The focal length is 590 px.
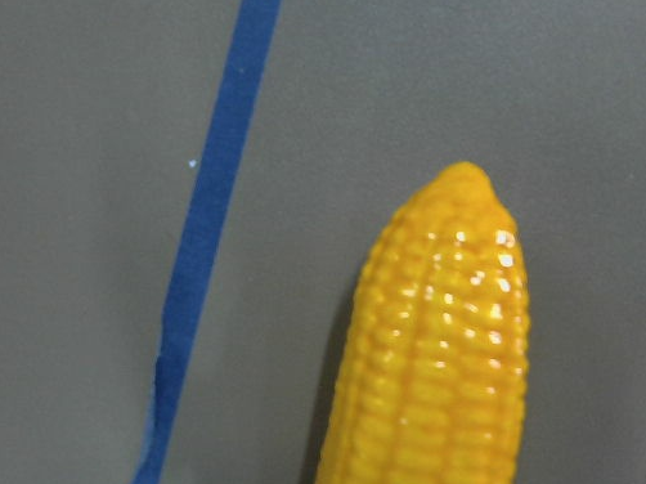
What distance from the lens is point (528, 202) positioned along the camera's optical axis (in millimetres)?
155

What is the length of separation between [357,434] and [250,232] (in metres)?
0.060

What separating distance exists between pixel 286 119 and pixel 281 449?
0.088m

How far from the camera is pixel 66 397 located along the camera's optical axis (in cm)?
16.0

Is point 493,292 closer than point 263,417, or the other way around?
point 493,292

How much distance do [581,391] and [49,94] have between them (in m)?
0.161

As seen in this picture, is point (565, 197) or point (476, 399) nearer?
point (476, 399)

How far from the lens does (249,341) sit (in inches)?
6.24

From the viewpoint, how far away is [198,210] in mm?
157

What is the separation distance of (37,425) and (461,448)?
4.43 inches

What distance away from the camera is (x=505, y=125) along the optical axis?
15.4cm

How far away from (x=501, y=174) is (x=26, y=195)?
12.6 cm

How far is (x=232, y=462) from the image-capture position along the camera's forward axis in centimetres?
16.0

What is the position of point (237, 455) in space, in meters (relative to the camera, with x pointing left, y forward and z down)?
(0.023, 0.160, 0.057)

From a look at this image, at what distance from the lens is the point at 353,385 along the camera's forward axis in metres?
0.129

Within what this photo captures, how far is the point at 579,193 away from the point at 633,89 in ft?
0.100

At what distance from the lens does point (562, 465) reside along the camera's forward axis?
0.520 ft

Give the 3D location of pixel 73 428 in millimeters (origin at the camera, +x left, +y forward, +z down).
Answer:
(67, 161, 50)

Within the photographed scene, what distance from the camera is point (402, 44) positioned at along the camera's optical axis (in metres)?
0.154

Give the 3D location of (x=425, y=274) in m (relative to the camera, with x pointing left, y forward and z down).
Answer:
(-0.022, 0.127, 0.007)

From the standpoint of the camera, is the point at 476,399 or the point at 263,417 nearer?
the point at 476,399
